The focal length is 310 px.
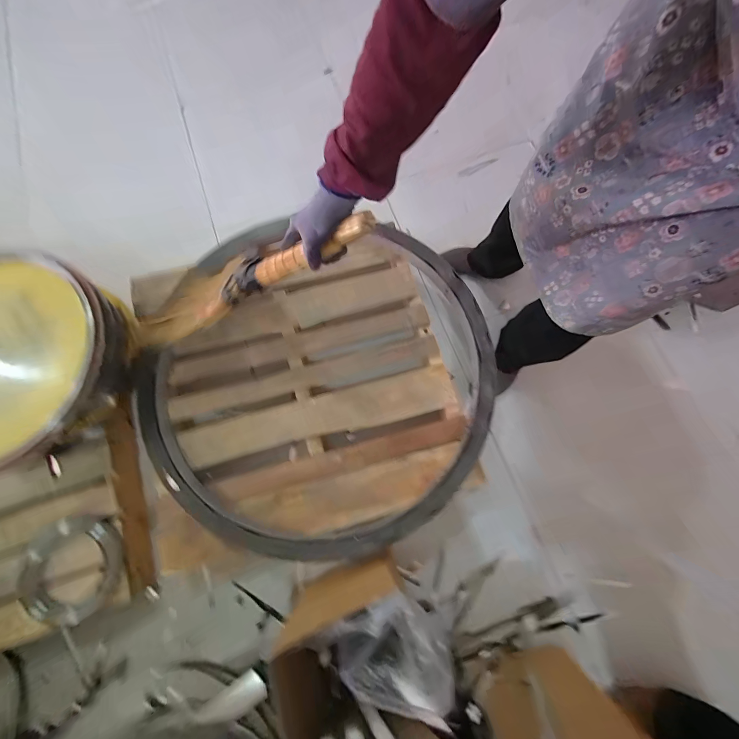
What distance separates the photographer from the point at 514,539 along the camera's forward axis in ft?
2.776

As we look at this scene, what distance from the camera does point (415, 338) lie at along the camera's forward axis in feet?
2.884

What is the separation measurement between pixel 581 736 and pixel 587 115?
102.0 cm

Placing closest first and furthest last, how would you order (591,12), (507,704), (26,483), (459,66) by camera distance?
(459,66)
(507,704)
(26,483)
(591,12)

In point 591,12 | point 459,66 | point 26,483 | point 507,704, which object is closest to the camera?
point 459,66

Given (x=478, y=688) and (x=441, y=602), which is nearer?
(x=478, y=688)

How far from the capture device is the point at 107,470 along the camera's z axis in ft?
2.527

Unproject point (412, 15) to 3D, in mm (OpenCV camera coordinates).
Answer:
(38, -313, 275)

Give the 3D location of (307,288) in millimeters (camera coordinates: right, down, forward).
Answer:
(-179, -233, 896)

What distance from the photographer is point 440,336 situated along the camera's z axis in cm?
88.1

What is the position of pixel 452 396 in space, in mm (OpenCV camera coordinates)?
(222, 73, 829)

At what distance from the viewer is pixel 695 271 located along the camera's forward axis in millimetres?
424

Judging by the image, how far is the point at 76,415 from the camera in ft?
2.142

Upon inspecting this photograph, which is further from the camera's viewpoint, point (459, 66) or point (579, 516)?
point (579, 516)

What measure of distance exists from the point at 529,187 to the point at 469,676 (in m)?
1.042

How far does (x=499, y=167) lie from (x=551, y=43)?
32.0 centimetres

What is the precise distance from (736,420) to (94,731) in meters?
1.813

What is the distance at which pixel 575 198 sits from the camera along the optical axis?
1.635ft

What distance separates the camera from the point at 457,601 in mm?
796

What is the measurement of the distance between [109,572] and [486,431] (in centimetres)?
95.0

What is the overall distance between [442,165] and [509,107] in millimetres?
256

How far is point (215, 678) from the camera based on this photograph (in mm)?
585

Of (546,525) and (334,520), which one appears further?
(546,525)
